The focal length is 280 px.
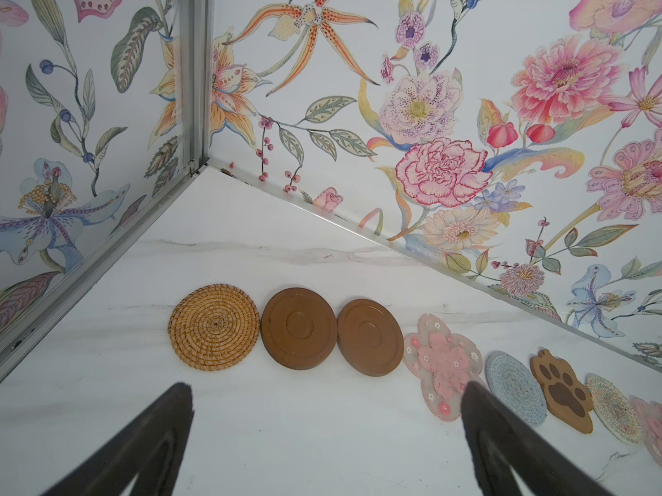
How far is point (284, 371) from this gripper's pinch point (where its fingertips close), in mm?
285

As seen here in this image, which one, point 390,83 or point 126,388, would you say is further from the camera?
point 390,83

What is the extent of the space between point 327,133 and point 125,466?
492 mm

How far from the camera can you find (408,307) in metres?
0.495

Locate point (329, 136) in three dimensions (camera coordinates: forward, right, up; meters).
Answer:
(0.496, -0.003, 0.188)

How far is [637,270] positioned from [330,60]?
68.8 centimetres

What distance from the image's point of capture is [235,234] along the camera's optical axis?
45.3 centimetres

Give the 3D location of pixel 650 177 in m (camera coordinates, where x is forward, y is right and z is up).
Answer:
(0.441, 0.499, 0.104)

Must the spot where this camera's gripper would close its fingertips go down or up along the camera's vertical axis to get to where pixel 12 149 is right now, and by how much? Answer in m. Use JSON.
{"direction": "up", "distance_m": 0.135}

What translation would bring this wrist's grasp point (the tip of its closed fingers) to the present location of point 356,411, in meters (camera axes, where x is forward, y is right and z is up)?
(0.264, 0.034, -0.146)

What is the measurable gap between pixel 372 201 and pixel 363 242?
83 mm

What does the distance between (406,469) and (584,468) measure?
0.307 metres

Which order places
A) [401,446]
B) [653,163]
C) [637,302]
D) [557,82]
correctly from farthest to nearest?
[637,302]
[653,163]
[557,82]
[401,446]

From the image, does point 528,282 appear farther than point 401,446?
Yes

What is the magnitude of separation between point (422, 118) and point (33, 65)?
46.7cm

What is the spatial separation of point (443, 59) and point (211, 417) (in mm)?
519

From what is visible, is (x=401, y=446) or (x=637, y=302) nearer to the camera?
(x=401, y=446)

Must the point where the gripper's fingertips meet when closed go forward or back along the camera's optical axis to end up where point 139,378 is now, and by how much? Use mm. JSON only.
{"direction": "forward", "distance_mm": 203}

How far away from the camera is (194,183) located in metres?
0.486

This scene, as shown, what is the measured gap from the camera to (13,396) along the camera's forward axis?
25.7cm

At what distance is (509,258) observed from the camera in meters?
0.592

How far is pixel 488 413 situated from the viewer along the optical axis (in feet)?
0.270

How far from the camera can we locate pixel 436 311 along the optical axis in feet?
1.686

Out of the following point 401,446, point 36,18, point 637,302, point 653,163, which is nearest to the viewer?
point 36,18

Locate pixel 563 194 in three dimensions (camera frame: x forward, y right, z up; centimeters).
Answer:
(48.8, 40.3, 8.7)

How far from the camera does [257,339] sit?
1.207 ft

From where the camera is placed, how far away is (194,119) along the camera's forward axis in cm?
49.4
